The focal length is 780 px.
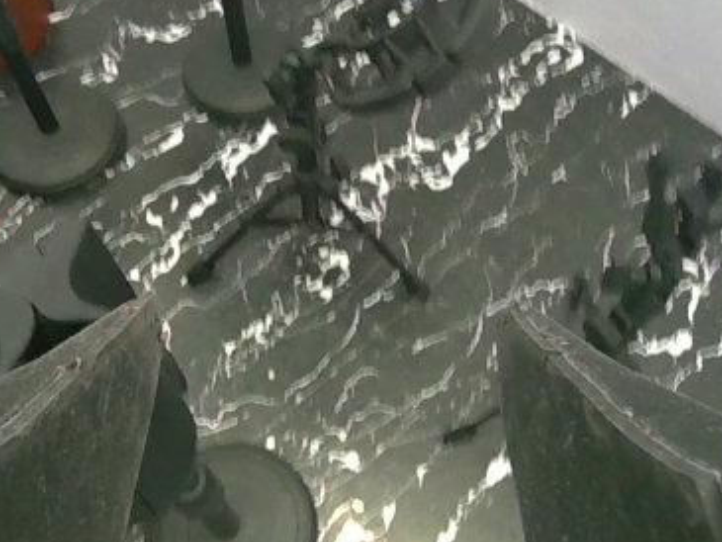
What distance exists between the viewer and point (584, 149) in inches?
25.48

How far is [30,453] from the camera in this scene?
88 mm

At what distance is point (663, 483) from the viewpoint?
77 mm

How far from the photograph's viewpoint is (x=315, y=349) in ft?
1.858

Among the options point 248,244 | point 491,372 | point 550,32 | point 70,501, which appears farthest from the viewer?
point 550,32

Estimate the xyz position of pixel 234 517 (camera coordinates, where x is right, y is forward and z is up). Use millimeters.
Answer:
(-78, 481, -149)

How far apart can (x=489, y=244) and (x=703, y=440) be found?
1.730 feet

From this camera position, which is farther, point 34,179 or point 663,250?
point 34,179

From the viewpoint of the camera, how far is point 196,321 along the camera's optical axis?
0.576 metres

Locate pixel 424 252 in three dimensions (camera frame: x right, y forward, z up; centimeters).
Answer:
(4.8, 60.4, 1.5)

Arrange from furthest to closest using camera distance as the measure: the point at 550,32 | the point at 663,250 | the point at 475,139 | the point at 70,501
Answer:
1. the point at 550,32
2. the point at 475,139
3. the point at 663,250
4. the point at 70,501

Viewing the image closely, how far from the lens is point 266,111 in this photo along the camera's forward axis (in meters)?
0.654

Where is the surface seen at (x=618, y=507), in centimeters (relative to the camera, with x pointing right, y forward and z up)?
(2.8, 8.9, -2.6)

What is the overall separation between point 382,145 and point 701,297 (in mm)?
273

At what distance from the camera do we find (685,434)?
86 mm

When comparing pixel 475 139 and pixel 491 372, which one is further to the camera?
pixel 475 139

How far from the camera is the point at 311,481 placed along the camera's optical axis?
52.5 centimetres

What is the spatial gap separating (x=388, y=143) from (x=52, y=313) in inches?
17.58

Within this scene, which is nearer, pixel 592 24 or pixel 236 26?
pixel 236 26

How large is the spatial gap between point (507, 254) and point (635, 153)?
0.150 meters

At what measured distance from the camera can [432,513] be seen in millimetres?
516

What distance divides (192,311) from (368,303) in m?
0.132

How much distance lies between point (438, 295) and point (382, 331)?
5.1 cm
